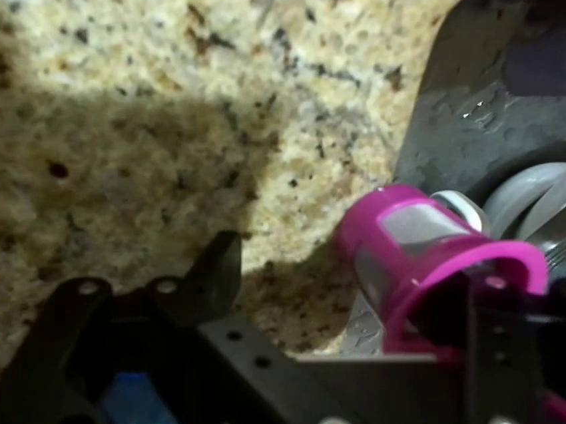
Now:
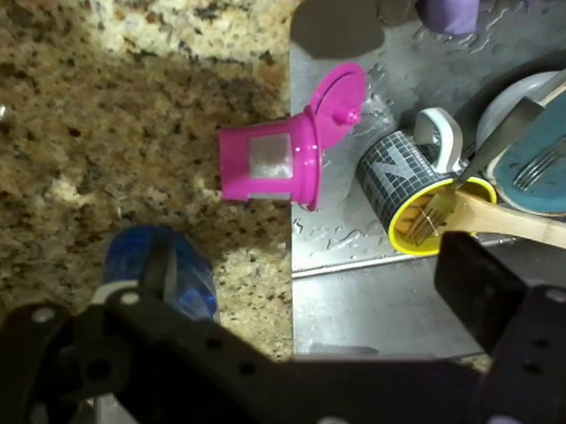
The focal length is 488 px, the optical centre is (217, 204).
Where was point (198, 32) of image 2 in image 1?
[311, 17]
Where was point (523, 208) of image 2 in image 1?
hidden
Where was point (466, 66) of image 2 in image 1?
[477, 149]
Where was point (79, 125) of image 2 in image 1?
[70, 157]
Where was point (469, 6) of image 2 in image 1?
out of view
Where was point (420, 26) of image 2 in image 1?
[441, 98]
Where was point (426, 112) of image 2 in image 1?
[442, 194]
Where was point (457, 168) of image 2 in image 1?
hidden
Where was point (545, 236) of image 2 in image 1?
out of view
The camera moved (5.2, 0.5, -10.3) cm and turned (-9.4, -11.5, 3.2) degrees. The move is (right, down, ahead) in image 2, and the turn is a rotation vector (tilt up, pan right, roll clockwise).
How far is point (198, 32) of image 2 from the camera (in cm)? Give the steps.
In image 1: (311, 17)
Lens distortion: small
With the camera's turn undone = (311, 17) rotated by (9.4, 11.5, -3.2) degrees = (417, -107)
Disparity in x = 417 − 198 = 219 px
Pixels from centre = 417 − 217 = 200 px
Depth = (focal length × move right − pixels from centre × move ahead) ÷ disparity = (488 × 5.2 − 200 × (-10.3)) ÷ 219 = (2537.6 − (-2060)) ÷ 219 = 4597.6 ÷ 219 = 21.0 cm
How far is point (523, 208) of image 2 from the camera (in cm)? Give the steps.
In image 1: hidden, so can't triangulate
Depth ≈ 44.2 cm
